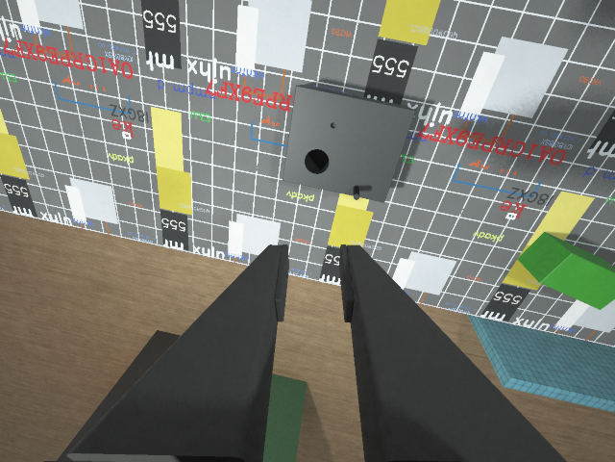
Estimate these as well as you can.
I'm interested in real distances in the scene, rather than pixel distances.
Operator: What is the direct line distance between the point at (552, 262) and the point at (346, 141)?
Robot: Around 0.244 m.
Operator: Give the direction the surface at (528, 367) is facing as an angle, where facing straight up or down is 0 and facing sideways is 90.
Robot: Around 90°.
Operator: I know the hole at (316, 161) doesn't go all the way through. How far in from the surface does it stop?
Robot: Around 0.044 m.
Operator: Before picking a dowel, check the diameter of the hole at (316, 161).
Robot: Around 0.023 m.
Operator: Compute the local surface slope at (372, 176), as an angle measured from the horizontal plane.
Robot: Around 0°.
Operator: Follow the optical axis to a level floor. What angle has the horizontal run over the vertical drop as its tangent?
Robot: Around 29°.
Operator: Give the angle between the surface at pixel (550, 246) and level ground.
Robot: Around 90°.
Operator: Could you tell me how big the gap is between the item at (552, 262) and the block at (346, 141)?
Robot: Around 0.184 m.
